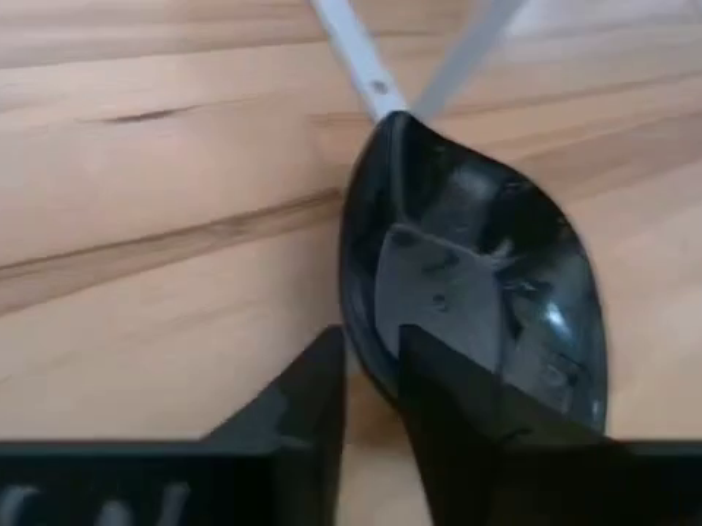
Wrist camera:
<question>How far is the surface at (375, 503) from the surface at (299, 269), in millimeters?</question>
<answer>67</answer>
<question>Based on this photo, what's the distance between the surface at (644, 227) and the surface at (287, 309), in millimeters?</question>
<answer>170</answer>
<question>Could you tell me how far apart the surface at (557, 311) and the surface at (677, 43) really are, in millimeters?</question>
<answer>268</answer>
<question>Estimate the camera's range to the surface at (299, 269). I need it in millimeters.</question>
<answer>140</answer>
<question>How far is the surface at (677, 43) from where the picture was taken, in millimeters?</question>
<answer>304</answer>
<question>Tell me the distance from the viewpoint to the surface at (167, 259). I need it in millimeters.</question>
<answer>126</answer>
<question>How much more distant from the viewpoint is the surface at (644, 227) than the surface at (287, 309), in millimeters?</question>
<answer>79</answer>
